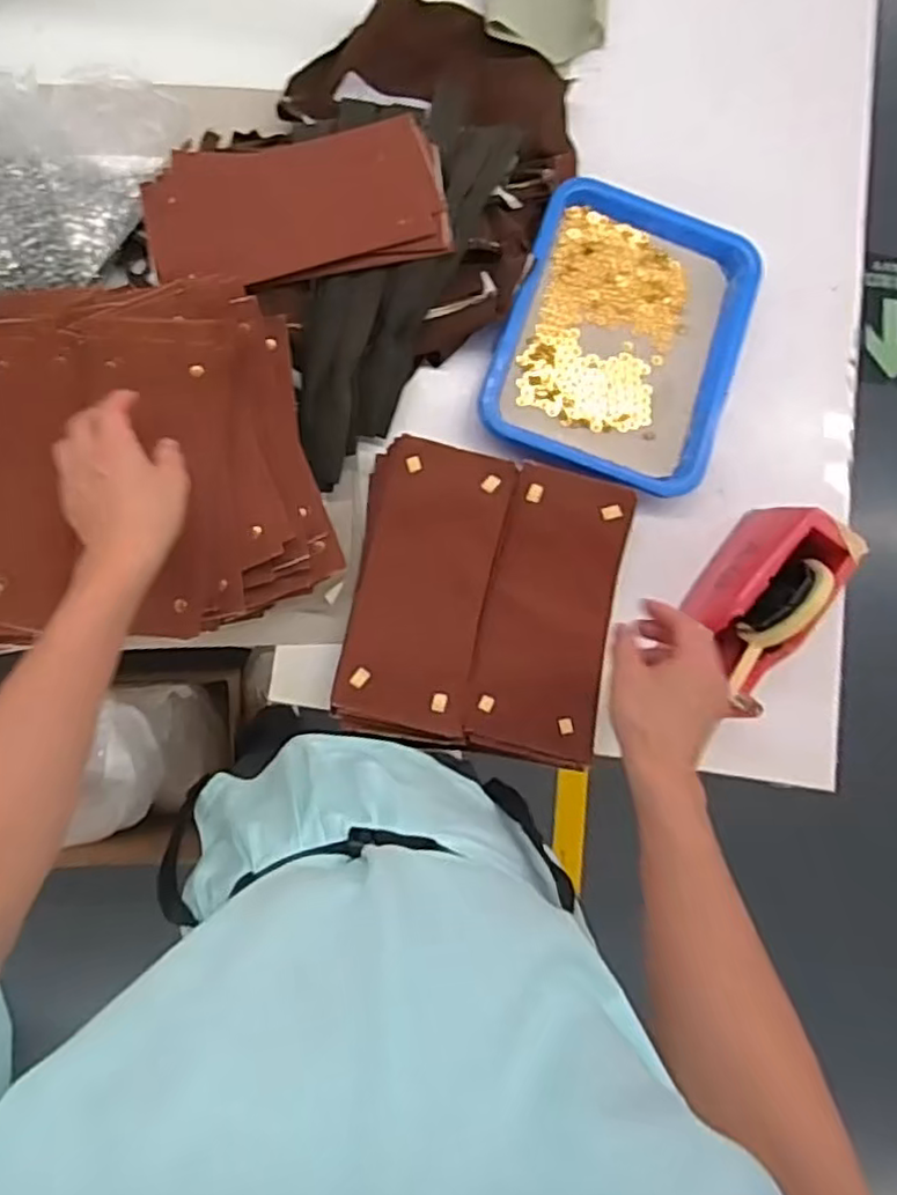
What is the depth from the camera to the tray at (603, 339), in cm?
74.1
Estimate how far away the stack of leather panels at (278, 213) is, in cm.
70.3
